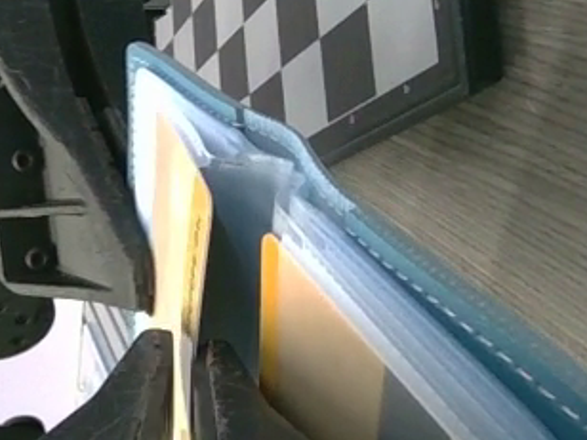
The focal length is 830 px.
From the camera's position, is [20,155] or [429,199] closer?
[20,155]

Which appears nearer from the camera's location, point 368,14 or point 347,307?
point 347,307

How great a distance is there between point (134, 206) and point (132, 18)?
3.03 inches

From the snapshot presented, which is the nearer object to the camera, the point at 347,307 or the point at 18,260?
the point at 347,307

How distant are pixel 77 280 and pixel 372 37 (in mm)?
142

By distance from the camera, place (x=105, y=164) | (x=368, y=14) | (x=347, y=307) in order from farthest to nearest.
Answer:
(x=368, y=14), (x=105, y=164), (x=347, y=307)

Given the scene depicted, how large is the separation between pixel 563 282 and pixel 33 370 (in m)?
0.69

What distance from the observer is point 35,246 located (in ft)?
0.78

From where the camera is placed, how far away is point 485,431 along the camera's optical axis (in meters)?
0.08

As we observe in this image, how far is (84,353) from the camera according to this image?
822 millimetres

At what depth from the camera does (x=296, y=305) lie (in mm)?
117

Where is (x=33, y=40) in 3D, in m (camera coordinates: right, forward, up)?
(-0.074, 0.228, 0.051)

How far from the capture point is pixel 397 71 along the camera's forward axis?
0.29 metres

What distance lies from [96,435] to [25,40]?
0.17 m

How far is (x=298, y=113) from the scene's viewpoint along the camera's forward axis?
1.156ft

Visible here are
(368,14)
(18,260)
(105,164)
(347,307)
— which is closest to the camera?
(347,307)

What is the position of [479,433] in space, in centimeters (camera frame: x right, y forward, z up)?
(1.8, 8.4, -2.1)

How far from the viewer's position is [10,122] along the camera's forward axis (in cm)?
23.7

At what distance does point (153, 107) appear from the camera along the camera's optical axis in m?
0.17

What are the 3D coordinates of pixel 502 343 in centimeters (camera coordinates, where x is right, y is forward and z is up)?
(2.3, 9.4, -1.4)

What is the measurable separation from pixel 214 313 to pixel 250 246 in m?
0.01

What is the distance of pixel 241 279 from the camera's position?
0.13 m

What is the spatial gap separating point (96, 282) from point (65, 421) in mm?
117
